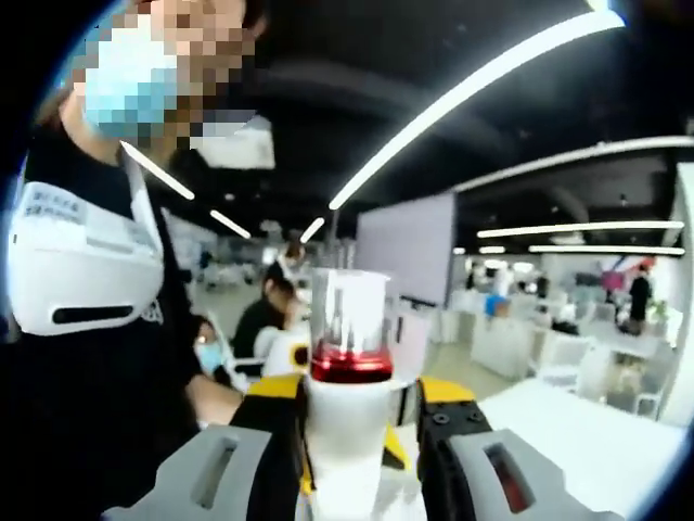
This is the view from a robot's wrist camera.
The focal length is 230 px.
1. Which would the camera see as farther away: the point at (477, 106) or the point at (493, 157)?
point at (493, 157)
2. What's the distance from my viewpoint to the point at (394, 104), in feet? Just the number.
5.8
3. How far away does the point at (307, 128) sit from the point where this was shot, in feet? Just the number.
7.2
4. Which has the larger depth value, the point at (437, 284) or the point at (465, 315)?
point at (465, 315)
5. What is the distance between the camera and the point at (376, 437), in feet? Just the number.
0.3
